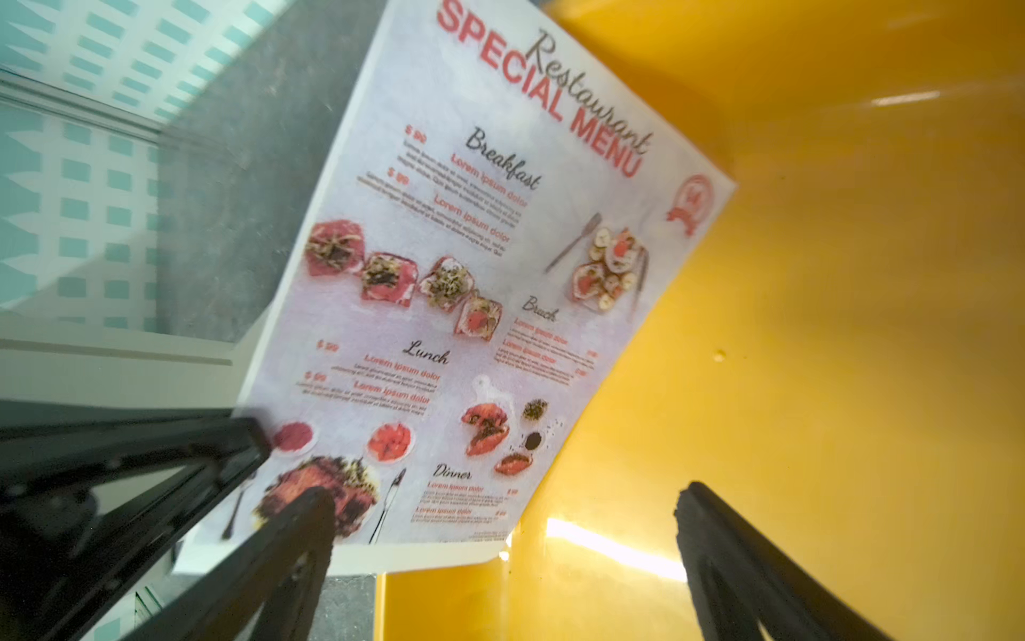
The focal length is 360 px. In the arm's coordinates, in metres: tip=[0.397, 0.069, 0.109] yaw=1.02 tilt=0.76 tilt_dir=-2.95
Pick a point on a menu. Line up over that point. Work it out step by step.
Menu: pixel (514, 208)
Going straight down, the gripper lands at: (613, 433)
Offset right in the image ≈ -0.016 m
Offset up in the image ≈ 0.089 m
Image right, in the arm's axes = (cos(yaw), sin(yaw)) = (cos(1.02), sin(1.02)) = (0.523, 0.852)
Image up, in the arm's axes = (-sin(yaw), cos(yaw)) = (-0.852, 0.523)
Move = offset right × image right + offset up × image up = -0.016 × (0.523, 0.852) + 0.089 × (-0.852, 0.523) = (-0.084, 0.033) m
Target = tip + move = (0.397, 0.069) + (-0.084, 0.033) = (0.313, 0.102) m
Distance to move = √((-0.084)² + 0.033²) = 0.090 m
Lined up to begin with (within 0.02 m)? 0.090 ≥ 0.02, so no
